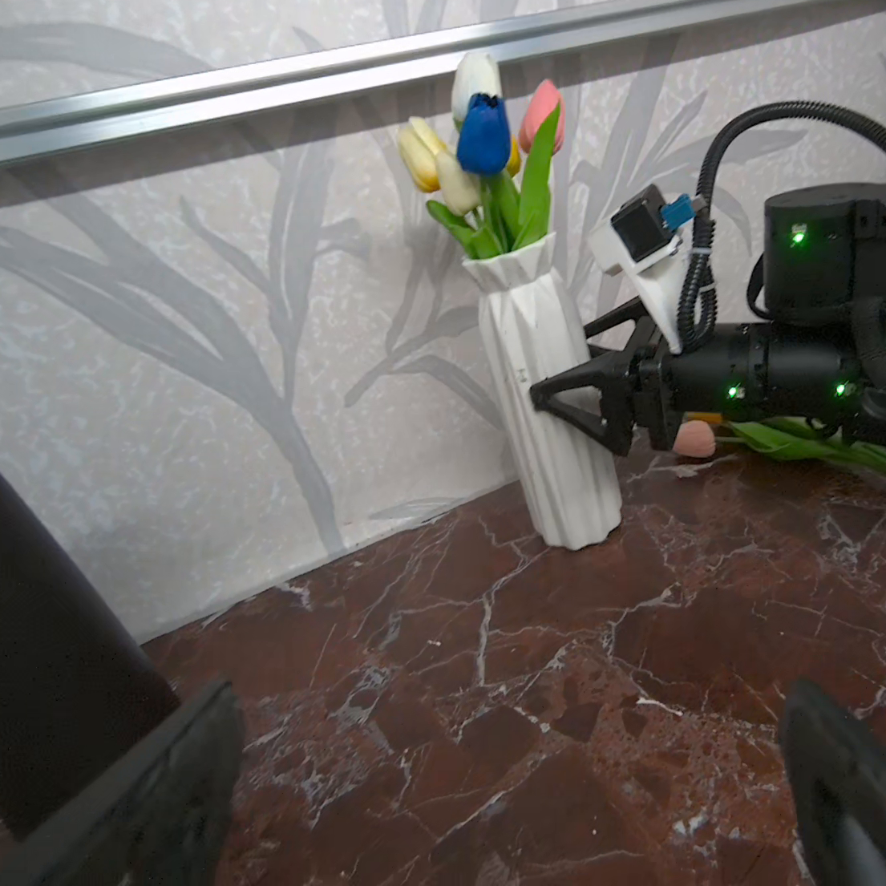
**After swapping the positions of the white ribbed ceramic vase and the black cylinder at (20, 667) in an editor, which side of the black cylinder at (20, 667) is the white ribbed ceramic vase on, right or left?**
left

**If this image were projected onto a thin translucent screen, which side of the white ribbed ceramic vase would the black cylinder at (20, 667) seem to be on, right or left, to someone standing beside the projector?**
left

